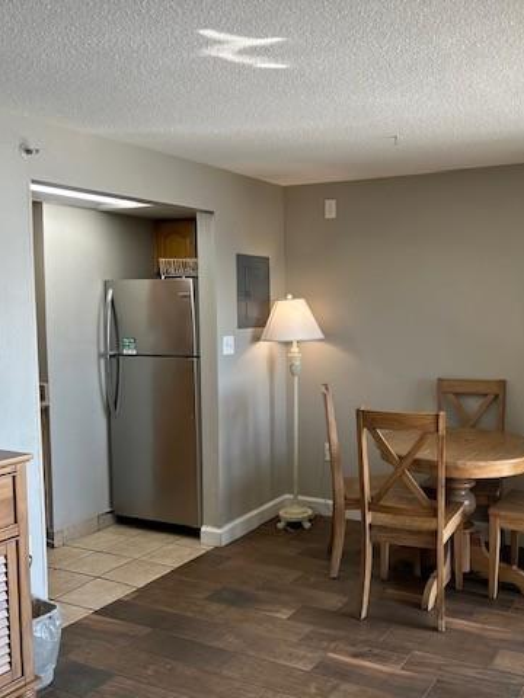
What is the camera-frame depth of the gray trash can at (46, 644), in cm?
260.0
